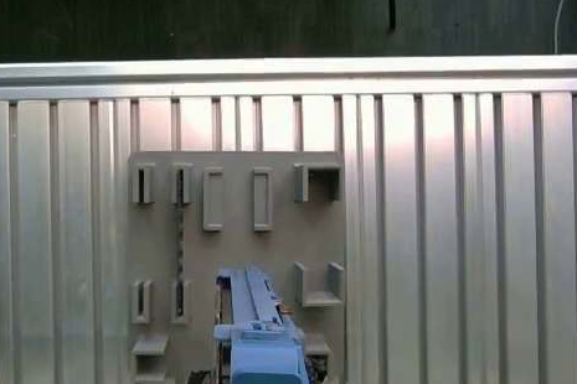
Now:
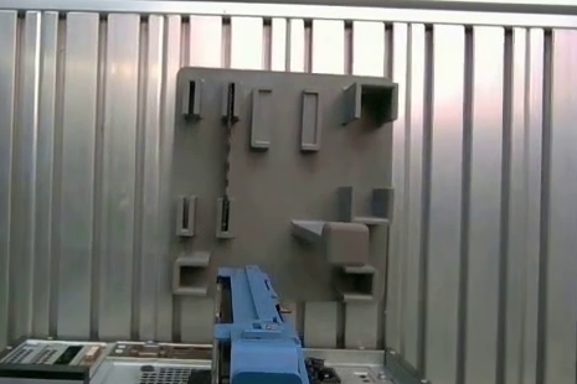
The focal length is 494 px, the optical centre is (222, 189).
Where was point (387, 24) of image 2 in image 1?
[336, 96]
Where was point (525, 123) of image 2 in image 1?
[478, 190]
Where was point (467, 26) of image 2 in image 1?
[416, 95]
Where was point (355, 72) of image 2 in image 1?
[306, 148]
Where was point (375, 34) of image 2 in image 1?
[325, 107]
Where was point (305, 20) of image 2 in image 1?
[254, 97]
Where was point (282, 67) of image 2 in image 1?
[232, 146]
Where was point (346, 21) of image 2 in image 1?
[295, 96]
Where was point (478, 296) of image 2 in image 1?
[438, 364]
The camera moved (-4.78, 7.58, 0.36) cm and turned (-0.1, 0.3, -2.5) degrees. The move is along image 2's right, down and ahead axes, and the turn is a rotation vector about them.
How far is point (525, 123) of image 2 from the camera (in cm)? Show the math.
In image 1: (478, 190)
Lens distortion: small
With the camera's turn undone = (478, 190) rotated by (0.1, -0.3, 2.5) degrees = (474, 200)
Disparity in y = 200 - 123 = 77 px
Pixels from centre = 200 - 189 = 11 px
Depth = (focal length · move down - pixels from centre · move ahead) / disparity = (494 · 7.58 - 11 · 0.36) / 77 = (3744.52 - 3.96) / 77 = 3740.56 / 77 = 48.6 cm
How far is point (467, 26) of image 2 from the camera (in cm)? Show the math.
In image 1: (416, 95)
Lens distortion: small
With the camera's turn undone = (416, 95) rotated by (0.1, -0.3, 2.5) degrees = (417, 103)
Disparity in y = 103 - 26 = 77 px
Pixels from centre = 103 - 189 = -86 px
Depth = (focal length · move down - pixels from centre · move ahead) / disparity = (494 · 7.58 - (-86) · 0.36) / 77 = (3744.52 - (-30.96)) / 77 = 3775.48 / 77 = 49.0 cm
